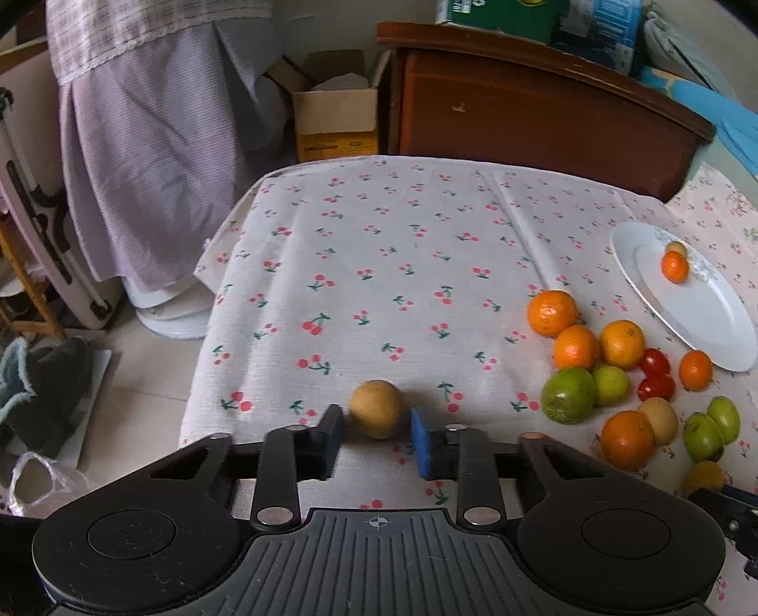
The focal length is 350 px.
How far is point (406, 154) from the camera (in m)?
0.382
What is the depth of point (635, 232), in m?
0.293
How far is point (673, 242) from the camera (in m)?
0.266
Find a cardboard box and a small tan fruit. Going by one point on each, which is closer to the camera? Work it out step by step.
Cardboard box: pixel (335, 122), depth ≈ 45.3 cm
Small tan fruit: pixel (377, 405), depth ≈ 15.0 cm
Depths: 15.0 < 45.3
Closer to the camera: small tan fruit
